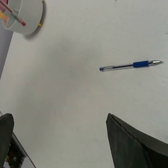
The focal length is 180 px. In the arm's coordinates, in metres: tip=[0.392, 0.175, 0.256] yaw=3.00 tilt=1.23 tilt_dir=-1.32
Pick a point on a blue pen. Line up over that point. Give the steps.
Blue pen: at (131, 66)
Spot straight below the gripper: (164, 124)
Gap right in the picture ≈ -0.052 m
Gap up in the picture ≈ 0.118 m
Picture right, in the arm's axes = (cos(yaw), sin(yaw)) = (cos(3.00), sin(3.00)) = (-0.990, 0.141)
Picture up, in the arm's axes = (-sin(yaw), cos(yaw)) = (-0.141, -0.990)
Move = gap right · picture right + gap up · picture up = -0.052 · (-0.990, 0.141) + 0.118 · (-0.141, -0.990) = (0.035, -0.124) m
New position = tip + move = (0.392, 0.175) + (0.035, -0.124) = (0.427, 0.051) m
Distance to move = √(0.035² + (-0.124)²) = 0.129 m
Lined up before moving (within 0.02 m)? 0.129 ≥ 0.02, so no
